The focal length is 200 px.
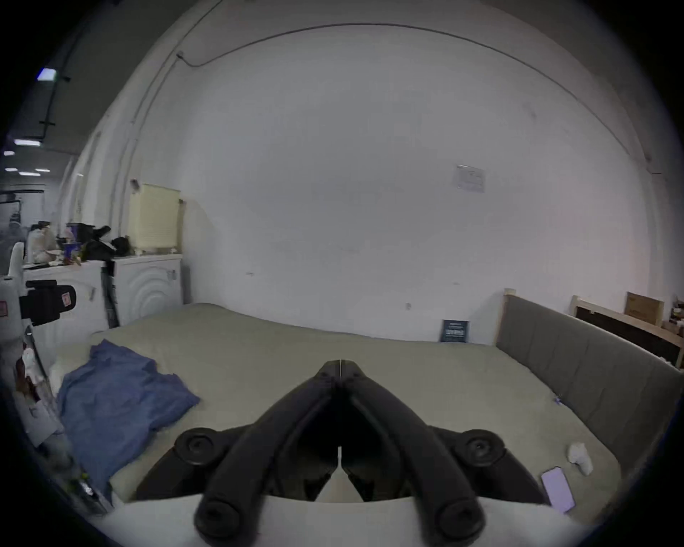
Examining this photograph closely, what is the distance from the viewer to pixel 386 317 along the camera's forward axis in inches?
43.53

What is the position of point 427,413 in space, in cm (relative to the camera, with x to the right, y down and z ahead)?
(25.4, 41.6, 47.8)

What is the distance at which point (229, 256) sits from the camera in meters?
1.241

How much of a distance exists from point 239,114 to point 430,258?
173.1cm

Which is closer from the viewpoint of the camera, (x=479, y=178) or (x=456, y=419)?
(x=456, y=419)

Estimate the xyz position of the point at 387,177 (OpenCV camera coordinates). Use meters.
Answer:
(0.253, -0.534, 1.034)

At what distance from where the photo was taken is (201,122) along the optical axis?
1183mm

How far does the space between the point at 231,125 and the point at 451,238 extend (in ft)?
5.745

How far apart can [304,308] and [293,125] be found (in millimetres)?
1185

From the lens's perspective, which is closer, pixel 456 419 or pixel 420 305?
pixel 456 419

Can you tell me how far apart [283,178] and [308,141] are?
0.931 feet

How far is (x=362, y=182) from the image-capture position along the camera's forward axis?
3.476 ft

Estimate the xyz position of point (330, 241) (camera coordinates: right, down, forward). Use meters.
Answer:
(-0.067, -0.178, 1.121)

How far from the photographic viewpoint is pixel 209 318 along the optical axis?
1.036 m

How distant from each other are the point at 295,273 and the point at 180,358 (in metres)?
0.762

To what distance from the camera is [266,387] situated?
0.553m

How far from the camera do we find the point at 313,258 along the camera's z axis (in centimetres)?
114.5

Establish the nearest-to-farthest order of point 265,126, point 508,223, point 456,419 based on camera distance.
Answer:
point 456,419
point 508,223
point 265,126

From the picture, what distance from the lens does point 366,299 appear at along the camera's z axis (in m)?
1.116

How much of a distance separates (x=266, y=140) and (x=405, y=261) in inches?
46.76

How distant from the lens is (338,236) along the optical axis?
1.111 meters

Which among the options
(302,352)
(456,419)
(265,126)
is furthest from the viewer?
(265,126)

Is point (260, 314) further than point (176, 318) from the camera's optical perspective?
Yes
